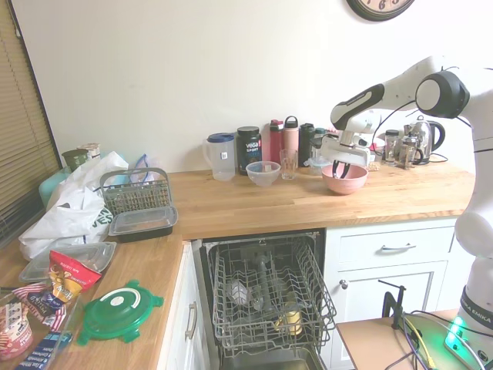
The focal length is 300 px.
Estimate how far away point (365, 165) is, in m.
1.19
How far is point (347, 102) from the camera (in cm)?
103.3
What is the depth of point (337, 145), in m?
1.22
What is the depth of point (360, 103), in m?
0.97
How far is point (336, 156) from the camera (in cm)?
123.4
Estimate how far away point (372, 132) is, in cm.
110.0
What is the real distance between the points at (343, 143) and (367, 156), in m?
0.10
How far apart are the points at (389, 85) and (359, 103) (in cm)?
10.5
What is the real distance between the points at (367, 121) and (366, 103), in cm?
13.3
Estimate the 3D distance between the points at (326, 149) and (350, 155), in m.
0.10
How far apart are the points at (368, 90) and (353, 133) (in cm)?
24.7
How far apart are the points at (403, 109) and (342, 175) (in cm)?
39.7
